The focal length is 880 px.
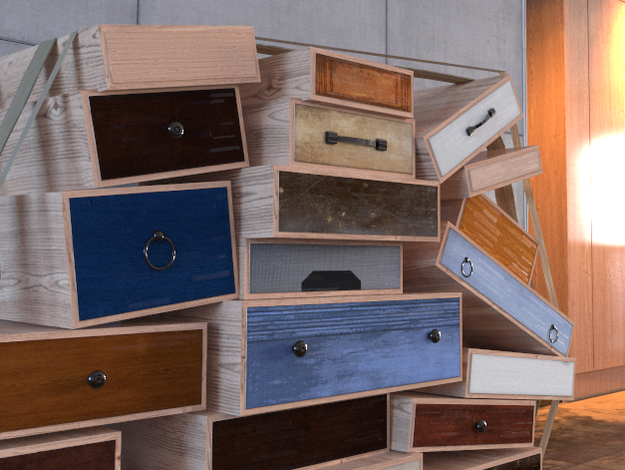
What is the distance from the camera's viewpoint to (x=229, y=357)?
1838 millimetres

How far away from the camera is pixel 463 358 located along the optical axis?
2.31 metres

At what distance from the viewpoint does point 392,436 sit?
217 centimetres

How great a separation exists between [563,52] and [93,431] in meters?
3.91

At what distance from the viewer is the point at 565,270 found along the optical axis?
4.84m

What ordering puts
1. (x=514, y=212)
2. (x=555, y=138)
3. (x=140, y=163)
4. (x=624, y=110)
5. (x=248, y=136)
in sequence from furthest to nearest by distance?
(x=624, y=110)
(x=555, y=138)
(x=514, y=212)
(x=248, y=136)
(x=140, y=163)

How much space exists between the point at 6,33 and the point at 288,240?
3.04 ft

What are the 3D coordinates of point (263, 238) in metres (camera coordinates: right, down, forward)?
(-0.10, 0.01, 1.91)

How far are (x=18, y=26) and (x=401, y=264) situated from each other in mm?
1130

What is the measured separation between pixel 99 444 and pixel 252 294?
16.6 inches

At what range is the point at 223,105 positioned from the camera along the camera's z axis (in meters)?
1.87

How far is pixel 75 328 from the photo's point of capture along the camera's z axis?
65.1 inches

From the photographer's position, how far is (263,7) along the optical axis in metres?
2.81

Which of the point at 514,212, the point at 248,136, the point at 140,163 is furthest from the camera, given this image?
the point at 514,212

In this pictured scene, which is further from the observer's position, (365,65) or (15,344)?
(365,65)

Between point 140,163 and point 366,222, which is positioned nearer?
point 140,163

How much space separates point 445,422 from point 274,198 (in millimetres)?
783

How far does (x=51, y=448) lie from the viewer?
162 centimetres

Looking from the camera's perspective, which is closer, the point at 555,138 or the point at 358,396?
the point at 358,396

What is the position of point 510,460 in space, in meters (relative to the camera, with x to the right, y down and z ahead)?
(0.54, 0.62, 2.39)

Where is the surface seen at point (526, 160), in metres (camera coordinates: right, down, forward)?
(0.60, -0.21, 2.42)

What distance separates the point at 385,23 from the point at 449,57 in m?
0.37

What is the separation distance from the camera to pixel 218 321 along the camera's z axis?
187cm
